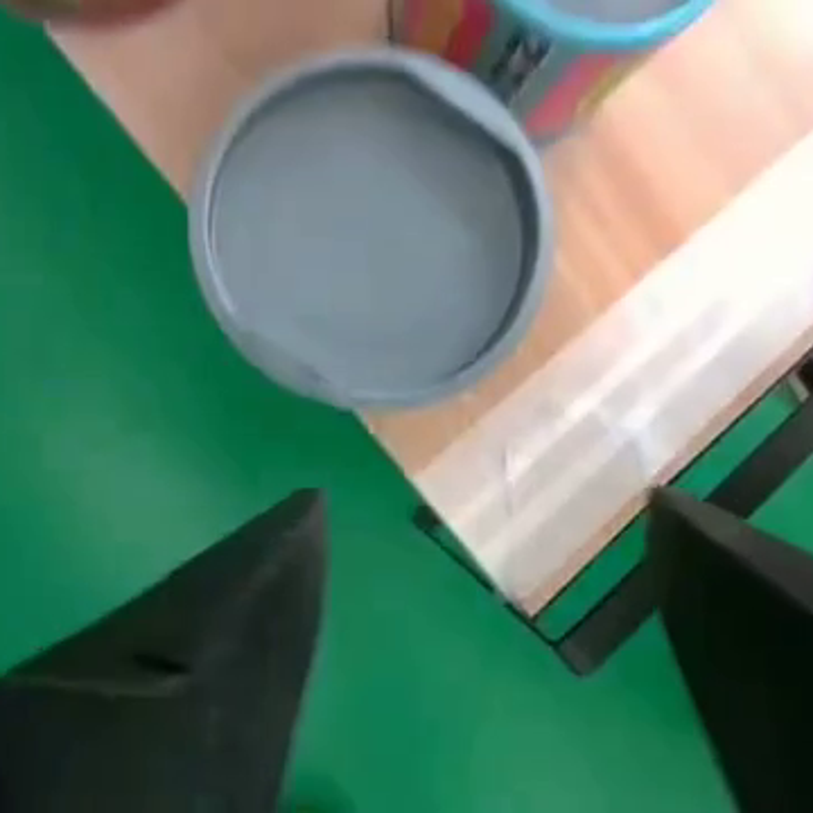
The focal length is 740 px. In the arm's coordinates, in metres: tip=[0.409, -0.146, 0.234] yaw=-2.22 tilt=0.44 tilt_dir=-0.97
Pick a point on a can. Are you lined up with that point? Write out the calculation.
Can: at (554, 53)
Going straight down, the gripper lands at: (428, 488)
Gap right in the image: about 0.018 m
Gap up in the image: about 0.092 m
Image right, in the arm's axes = (cos(yaw), sin(yaw)) = (cos(-2.22), sin(-2.22)) = (-0.605, -0.797)
Image up, in the arm's axes = (-sin(yaw), cos(yaw)) = (0.797, -0.605)
Move = gap right * image right + gap up * image up = 0.018 * (-0.605, -0.797) + 0.092 * (0.797, -0.605) = (0.062, -0.070) m
Goal = tip + move = (0.409, -0.146) + (0.062, -0.070) = (0.471, -0.216) m
Length of the move = sqrt(0.062^2 + (-0.070)^2) = 0.094 m
Lined up (within 0.02 m)? 0.094 >= 0.02, so no
